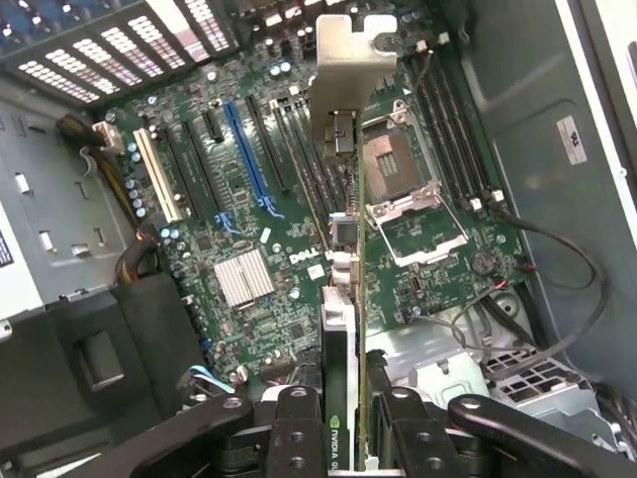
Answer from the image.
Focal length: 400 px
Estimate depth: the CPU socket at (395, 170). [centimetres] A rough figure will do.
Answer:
36 cm.
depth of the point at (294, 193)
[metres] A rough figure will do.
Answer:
0.36 m.
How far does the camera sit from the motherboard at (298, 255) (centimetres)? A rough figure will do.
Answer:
37 cm.
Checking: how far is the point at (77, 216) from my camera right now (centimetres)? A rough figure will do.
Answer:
29 cm.
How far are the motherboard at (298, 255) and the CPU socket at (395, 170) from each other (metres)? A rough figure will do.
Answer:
0.12 m.
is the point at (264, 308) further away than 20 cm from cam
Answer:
Yes.
